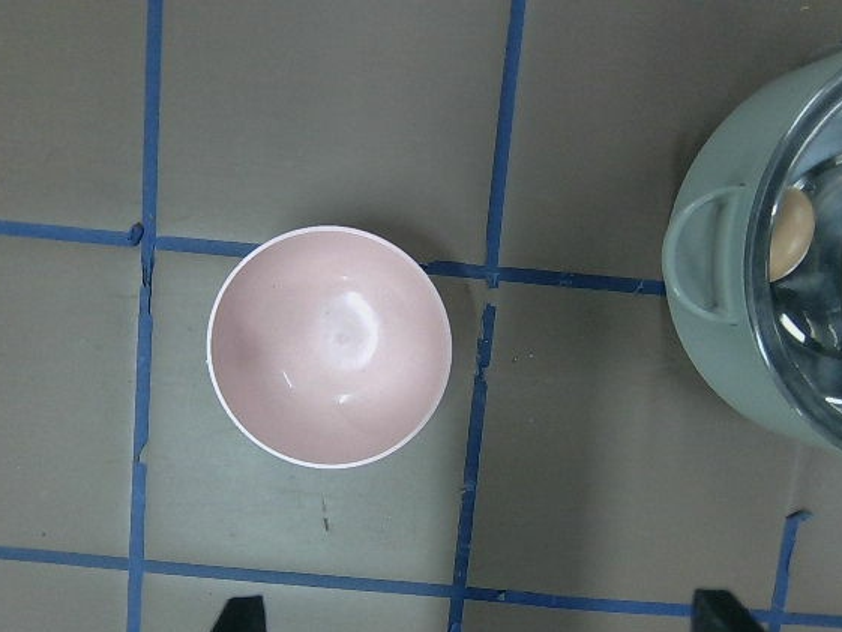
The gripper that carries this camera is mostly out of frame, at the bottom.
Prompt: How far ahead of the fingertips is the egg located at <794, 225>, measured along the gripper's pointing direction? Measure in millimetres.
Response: The egg located at <794, 225> is 261 mm ahead.

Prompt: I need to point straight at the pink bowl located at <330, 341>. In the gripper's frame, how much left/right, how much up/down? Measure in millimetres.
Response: Go 76 mm to the left and 36 mm up.

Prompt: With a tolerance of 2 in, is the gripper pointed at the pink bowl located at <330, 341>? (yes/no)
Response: No

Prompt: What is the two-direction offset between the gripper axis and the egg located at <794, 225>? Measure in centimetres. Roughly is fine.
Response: To center the egg located at <794, 225> on the tool axis, the gripper moves 20 cm to the right and 11 cm up.

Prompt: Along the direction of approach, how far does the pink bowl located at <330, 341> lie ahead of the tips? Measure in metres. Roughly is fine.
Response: Close to 0.33 m.

